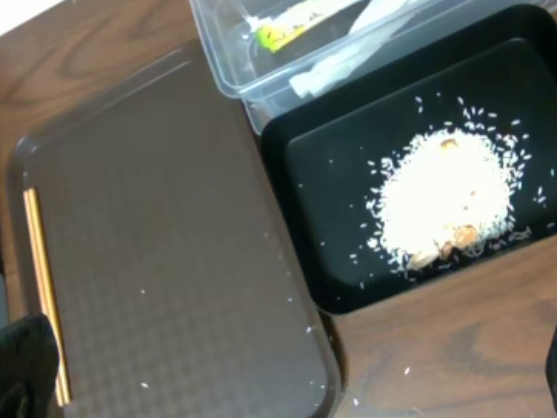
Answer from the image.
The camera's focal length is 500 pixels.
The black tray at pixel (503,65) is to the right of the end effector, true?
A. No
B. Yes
B
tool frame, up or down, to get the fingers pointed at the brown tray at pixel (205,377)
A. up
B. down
B
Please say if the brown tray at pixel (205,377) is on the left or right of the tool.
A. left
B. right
A
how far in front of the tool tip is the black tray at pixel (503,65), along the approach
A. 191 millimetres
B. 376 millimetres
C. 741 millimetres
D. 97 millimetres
B
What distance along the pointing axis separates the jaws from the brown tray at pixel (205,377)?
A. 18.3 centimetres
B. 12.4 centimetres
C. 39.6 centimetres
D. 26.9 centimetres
D
